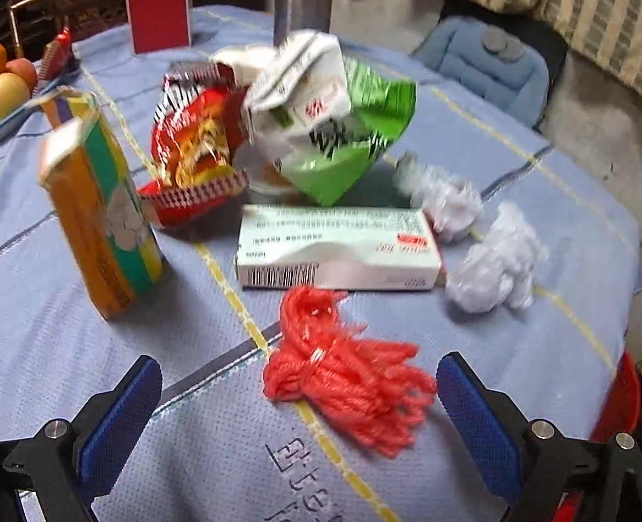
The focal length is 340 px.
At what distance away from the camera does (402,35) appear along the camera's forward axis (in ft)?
3.50

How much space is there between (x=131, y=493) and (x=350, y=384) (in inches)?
3.95

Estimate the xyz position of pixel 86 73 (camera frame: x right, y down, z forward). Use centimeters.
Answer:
(-34.9, -28.8, 36.4)

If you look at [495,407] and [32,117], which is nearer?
[495,407]

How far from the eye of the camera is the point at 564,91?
740 mm

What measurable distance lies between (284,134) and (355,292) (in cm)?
8.6

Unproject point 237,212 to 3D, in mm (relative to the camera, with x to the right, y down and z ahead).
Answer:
(-50, -29, 198)

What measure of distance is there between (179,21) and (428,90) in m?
0.38

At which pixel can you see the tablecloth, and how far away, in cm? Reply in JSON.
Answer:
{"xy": [25, 305], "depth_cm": 13.8}

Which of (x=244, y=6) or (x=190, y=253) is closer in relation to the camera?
(x=190, y=253)

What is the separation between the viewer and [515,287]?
161 millimetres

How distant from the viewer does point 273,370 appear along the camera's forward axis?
0.410 ft

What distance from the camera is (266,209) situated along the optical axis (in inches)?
7.02

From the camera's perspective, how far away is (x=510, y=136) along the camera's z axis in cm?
30.8

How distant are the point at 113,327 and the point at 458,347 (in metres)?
0.17

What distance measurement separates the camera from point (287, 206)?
184 mm

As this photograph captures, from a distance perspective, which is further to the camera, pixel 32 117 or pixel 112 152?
pixel 32 117

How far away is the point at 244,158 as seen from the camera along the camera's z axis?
0.17 meters
